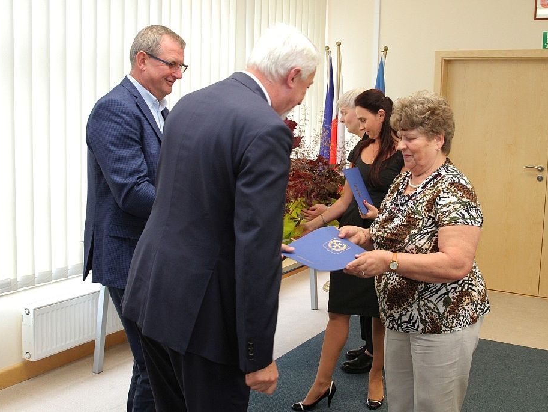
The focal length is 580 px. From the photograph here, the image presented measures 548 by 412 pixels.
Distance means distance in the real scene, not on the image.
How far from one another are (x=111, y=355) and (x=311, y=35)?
12.3 feet

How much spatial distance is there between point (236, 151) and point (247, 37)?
12.6ft

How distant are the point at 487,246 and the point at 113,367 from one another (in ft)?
12.3

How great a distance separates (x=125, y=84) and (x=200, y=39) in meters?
2.25

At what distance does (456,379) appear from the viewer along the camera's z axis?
181 cm

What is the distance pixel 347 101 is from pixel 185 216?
1868mm

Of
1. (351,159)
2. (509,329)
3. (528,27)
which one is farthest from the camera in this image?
(528,27)

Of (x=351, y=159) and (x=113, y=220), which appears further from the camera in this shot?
(x=351, y=159)

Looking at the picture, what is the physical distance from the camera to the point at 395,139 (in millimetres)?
2774

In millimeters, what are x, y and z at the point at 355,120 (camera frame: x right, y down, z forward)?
(419, -440, 3010)

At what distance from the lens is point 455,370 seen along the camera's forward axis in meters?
1.80

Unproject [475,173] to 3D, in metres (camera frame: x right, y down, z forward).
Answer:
(1.95, -0.31, 5.62)

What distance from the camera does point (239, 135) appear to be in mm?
1324

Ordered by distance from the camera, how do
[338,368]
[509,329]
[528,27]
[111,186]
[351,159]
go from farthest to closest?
[528,27]
[509,329]
[338,368]
[351,159]
[111,186]

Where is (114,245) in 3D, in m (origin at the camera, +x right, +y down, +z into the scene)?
(-0.58, 0.15, 2.15)

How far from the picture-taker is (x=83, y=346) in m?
3.62

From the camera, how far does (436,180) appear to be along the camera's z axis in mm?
1780

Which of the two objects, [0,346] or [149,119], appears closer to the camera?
[149,119]

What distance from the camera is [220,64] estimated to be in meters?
4.63

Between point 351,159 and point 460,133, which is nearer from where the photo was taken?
point 351,159

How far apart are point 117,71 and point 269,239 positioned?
2722 mm

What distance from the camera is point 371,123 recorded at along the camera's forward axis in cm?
279

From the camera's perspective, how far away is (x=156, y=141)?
7.25ft
